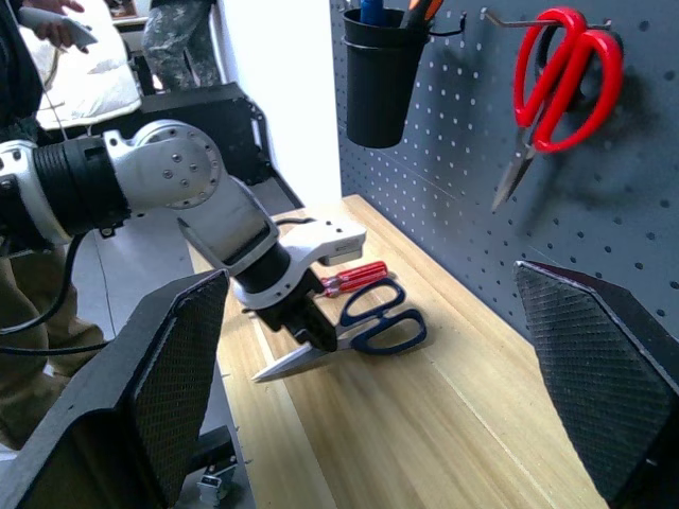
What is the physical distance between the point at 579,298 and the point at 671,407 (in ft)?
0.078

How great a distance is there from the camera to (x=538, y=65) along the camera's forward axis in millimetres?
290

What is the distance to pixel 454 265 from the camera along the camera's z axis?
1.689ft

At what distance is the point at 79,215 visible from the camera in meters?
0.259

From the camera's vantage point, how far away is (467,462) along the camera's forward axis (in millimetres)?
318

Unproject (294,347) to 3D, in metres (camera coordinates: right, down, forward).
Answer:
(-0.039, 0.097, 0.431)

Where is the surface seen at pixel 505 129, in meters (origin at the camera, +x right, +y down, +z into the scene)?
(0.152, -0.108, 0.367)

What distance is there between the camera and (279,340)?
44.2cm

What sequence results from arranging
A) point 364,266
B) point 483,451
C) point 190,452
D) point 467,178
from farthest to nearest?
point 364,266 → point 467,178 → point 483,451 → point 190,452

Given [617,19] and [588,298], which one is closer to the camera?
[588,298]

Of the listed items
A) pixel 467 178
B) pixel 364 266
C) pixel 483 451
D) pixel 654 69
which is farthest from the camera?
pixel 364 266

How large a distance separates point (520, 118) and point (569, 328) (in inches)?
10.28

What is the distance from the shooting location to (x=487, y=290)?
0.465 m

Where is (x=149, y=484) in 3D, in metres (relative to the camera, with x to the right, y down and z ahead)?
(-0.028, 0.035, 0.063)

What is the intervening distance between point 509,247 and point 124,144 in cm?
34.6

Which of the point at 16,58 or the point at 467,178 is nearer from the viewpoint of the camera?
the point at 467,178

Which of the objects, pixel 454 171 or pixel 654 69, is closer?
pixel 654 69

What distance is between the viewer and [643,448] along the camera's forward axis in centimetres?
6.3

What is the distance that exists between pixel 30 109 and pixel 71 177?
2.567ft

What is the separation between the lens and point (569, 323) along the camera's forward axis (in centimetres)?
8.1

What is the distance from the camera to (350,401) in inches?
14.56

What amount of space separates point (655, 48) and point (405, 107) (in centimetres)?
20.1

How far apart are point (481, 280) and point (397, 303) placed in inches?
3.86
